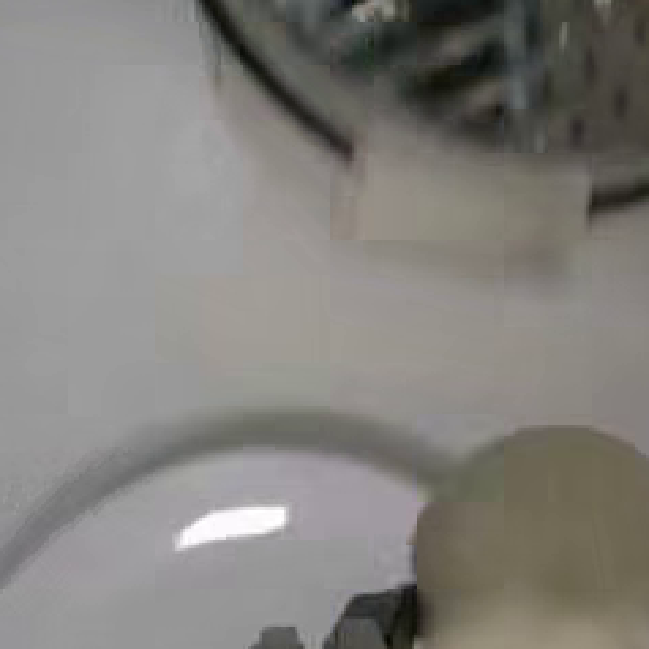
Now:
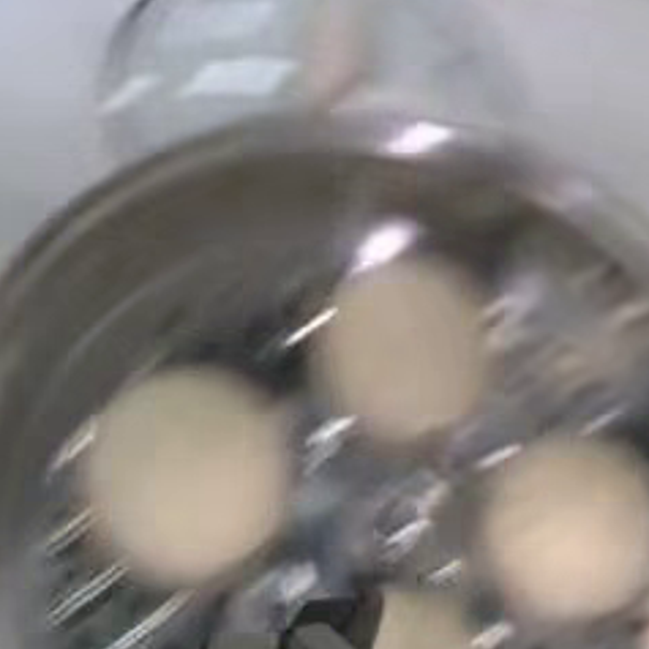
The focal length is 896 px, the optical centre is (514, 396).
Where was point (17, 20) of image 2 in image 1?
out of view
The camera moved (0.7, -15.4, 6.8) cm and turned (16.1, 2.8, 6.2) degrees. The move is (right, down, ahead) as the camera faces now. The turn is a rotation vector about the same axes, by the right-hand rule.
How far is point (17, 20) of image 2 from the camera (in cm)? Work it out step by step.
Same point in image 1: out of view, so can't triangulate
Depth by eye: about 57.2 cm
